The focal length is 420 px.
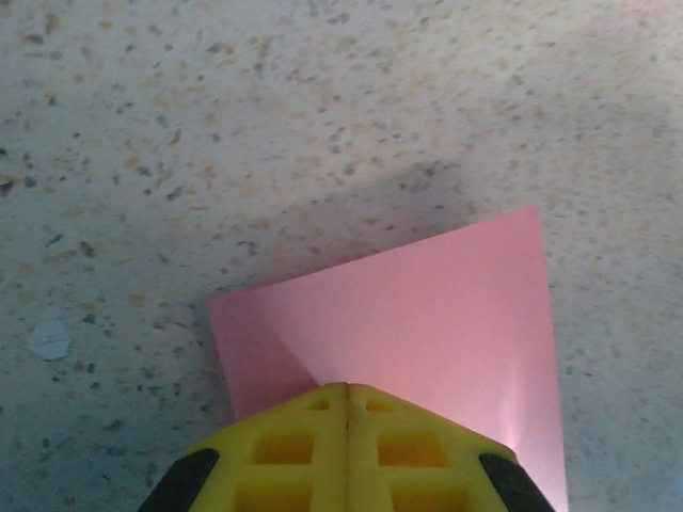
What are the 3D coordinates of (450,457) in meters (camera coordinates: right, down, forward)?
(0.017, 0.031, 0.063)

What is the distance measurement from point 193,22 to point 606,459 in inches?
8.44

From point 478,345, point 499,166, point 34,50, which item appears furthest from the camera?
point 499,166

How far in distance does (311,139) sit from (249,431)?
77 millimetres

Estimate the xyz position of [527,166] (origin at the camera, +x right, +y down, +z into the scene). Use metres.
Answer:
(0.070, -0.033, 0.156)

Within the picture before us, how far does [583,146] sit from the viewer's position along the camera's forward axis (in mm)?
173

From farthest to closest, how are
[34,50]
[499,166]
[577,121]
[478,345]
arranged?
[577,121]
[499,166]
[478,345]
[34,50]

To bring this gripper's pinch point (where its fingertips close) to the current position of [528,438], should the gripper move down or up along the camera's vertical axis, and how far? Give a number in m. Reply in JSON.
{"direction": "down", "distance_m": 0.021}

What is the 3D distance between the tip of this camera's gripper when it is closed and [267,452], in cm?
2.5

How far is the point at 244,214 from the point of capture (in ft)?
0.347

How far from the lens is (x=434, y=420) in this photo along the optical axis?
7.4cm

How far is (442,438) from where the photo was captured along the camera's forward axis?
0.223 feet

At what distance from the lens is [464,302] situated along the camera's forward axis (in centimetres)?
11.4

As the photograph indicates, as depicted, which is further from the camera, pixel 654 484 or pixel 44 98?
pixel 654 484

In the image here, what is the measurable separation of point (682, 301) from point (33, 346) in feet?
0.855

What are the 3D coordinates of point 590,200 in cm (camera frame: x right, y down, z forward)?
(10.5, -2.3, 17.3)

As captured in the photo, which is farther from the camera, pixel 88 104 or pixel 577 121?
pixel 577 121

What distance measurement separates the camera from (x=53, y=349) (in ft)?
0.282

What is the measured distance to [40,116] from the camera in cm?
8.7

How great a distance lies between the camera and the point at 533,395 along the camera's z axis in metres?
0.124

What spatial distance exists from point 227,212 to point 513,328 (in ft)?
0.285

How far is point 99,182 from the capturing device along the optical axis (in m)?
0.091

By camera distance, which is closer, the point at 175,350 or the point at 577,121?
the point at 175,350

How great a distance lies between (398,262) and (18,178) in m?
0.086

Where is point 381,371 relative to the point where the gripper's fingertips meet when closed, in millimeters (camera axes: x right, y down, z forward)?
(9, -5, 10)

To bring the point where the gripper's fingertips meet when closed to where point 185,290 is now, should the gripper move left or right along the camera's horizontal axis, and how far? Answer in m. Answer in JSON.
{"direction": "left", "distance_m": 0.038}

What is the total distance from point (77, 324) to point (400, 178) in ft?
0.306
